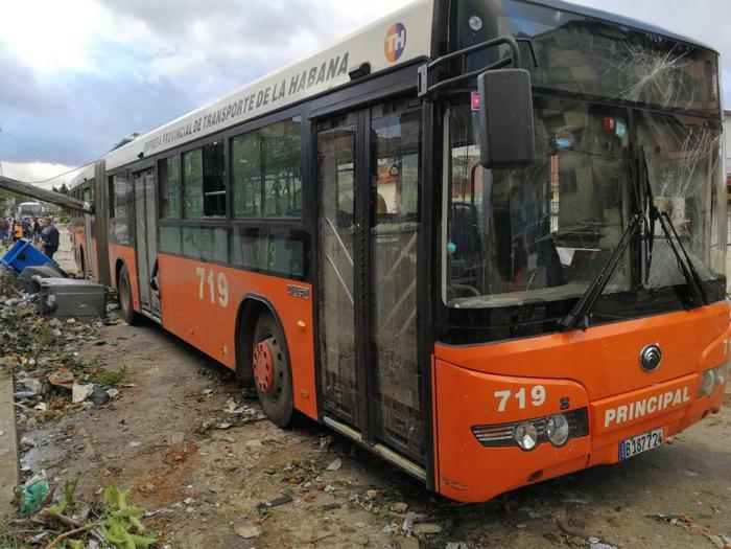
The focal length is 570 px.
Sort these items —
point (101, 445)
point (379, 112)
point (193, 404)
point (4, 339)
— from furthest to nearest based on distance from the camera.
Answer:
point (4, 339) → point (193, 404) → point (101, 445) → point (379, 112)

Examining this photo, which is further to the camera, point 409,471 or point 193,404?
point 193,404

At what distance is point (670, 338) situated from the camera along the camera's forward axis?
129 inches

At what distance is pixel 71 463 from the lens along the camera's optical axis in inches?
176

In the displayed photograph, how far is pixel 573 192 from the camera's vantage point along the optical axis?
3055 mm

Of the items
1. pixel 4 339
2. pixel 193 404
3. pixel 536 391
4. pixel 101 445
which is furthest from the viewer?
pixel 4 339

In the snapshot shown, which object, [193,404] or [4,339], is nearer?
[193,404]

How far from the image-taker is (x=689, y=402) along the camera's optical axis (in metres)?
3.40

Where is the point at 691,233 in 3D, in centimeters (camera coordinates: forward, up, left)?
(357, 25, -203)

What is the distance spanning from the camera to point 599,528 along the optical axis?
129 inches

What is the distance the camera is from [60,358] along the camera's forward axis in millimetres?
7289

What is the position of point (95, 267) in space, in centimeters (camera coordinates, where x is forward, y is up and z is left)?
(1286, 16, 605)

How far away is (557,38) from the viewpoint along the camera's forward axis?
2.95 m

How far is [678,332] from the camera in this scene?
3311 mm

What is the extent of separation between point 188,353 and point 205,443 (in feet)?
10.8

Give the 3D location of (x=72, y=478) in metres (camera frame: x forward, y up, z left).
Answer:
(4.18, -1.48, 2.14)

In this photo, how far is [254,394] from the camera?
591 cm

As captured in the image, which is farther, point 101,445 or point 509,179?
point 101,445

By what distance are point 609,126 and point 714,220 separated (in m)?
1.21

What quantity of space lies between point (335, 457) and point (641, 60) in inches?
132

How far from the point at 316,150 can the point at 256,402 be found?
2.83 meters

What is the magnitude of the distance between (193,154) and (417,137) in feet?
12.8

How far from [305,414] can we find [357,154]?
7.11 feet
